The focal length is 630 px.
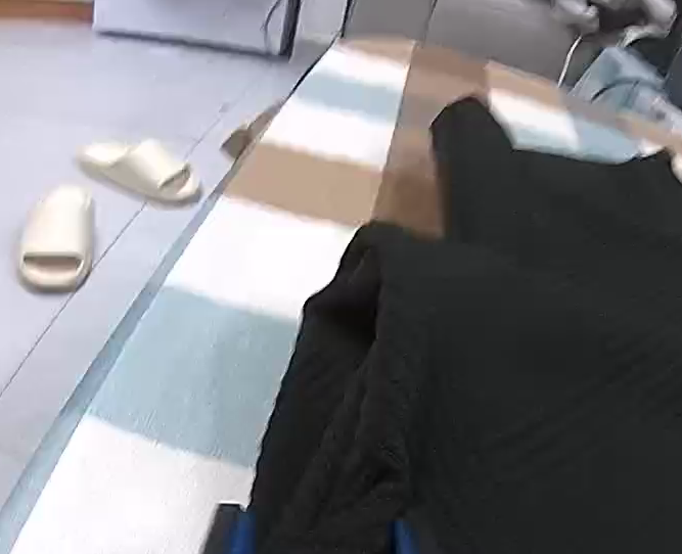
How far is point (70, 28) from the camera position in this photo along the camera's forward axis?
2070mm

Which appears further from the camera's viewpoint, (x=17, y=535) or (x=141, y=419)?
(x=141, y=419)

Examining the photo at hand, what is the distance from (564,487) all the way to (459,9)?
1.606 m

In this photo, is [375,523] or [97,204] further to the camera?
[97,204]

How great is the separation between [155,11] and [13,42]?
523 millimetres

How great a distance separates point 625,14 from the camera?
58.44 inches

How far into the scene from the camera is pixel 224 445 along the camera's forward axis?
0.632 feet

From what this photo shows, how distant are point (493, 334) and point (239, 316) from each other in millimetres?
100

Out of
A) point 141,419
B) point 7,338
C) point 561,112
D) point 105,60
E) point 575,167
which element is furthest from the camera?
point 105,60

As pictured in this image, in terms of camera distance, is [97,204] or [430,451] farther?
[97,204]

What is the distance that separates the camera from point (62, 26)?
6.848 feet

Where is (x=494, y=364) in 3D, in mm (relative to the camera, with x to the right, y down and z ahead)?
(45, 25, 180)

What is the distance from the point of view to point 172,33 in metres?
1.987

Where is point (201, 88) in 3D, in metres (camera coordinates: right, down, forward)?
(-0.391, -0.550, 1.755)

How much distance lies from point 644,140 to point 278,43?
1638 mm

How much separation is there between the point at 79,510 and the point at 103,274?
3.069 ft

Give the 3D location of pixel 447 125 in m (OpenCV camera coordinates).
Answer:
(0.062, -0.090, 0.365)

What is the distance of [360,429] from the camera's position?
14.0cm

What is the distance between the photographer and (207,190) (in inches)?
51.23

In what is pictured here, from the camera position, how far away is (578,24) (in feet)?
4.878

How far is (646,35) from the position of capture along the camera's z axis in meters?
1.420

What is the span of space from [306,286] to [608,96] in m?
1.250

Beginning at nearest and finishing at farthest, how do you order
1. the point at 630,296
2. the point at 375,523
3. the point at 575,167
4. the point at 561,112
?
the point at 375,523, the point at 630,296, the point at 575,167, the point at 561,112
